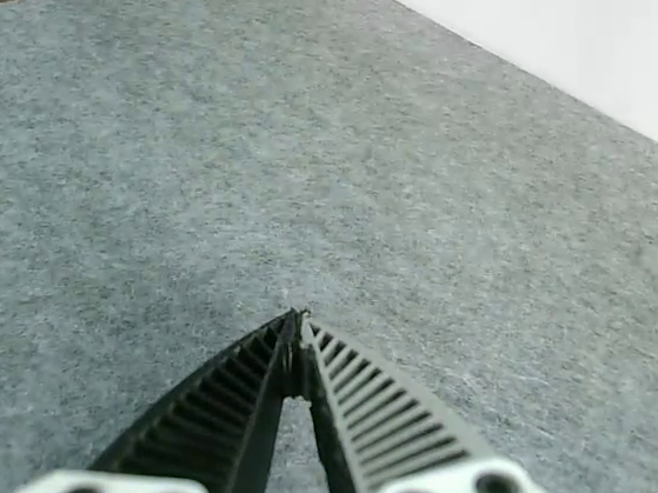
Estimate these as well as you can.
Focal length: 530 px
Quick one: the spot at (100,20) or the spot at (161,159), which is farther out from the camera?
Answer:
spot at (100,20)
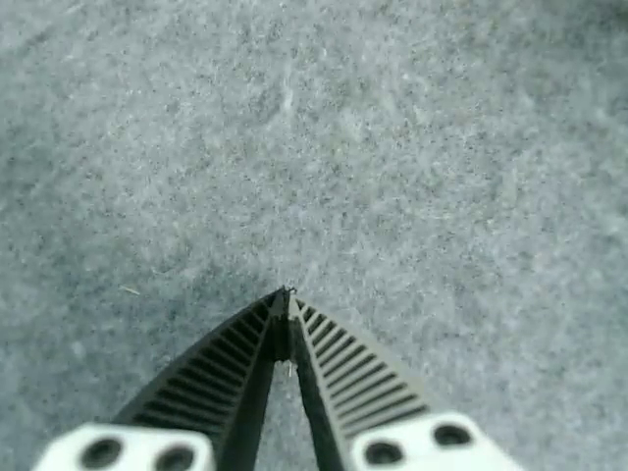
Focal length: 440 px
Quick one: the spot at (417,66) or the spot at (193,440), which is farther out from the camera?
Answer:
spot at (417,66)
